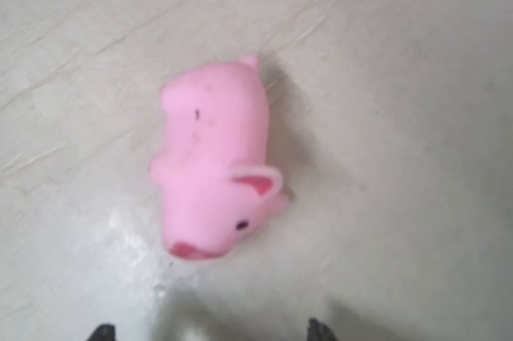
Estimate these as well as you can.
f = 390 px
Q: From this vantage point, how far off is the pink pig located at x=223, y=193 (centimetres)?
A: About 8.7 centimetres.
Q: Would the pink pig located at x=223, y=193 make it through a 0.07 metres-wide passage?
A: yep
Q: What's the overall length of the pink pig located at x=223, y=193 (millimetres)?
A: Best guess, 42 millimetres.
